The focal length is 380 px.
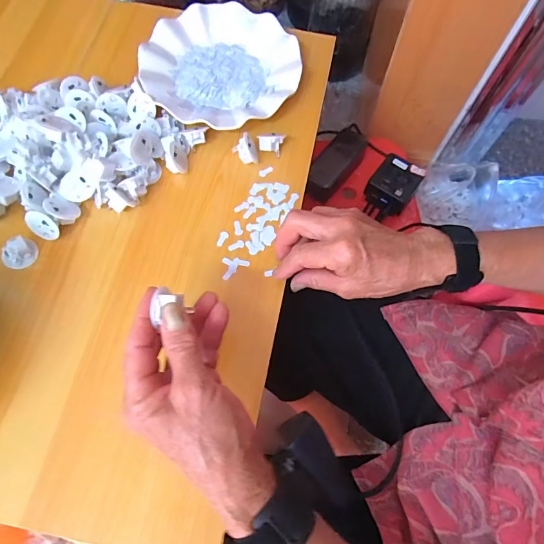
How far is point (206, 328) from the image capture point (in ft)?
0.97

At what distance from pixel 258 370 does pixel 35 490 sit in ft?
0.68

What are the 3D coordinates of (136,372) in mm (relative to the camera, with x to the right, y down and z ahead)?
(-90, 69, 254)

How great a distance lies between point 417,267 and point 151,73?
37.5cm

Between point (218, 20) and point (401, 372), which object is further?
point (218, 20)

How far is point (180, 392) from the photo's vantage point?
0.24 meters

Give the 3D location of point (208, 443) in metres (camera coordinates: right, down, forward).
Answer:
(-0.039, 0.107, 0.230)

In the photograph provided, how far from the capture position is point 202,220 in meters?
0.41

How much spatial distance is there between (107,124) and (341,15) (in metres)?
0.82

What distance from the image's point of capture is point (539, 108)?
1.31m

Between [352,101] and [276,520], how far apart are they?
105.2cm

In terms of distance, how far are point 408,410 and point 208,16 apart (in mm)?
523

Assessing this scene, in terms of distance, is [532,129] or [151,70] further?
[532,129]

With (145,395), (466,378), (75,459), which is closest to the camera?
(145,395)

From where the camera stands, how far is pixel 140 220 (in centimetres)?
40.7

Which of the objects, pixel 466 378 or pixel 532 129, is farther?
pixel 532 129

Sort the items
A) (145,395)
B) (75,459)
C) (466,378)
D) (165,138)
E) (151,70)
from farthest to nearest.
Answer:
(151,70) > (165,138) > (466,378) > (75,459) > (145,395)

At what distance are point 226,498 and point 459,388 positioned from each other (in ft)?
0.86

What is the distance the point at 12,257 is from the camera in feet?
1.23

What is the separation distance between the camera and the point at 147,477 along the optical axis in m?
0.33

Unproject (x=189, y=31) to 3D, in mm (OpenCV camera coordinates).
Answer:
(-101, -295, 499)

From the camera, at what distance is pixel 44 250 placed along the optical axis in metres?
0.39

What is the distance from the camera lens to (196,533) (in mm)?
303
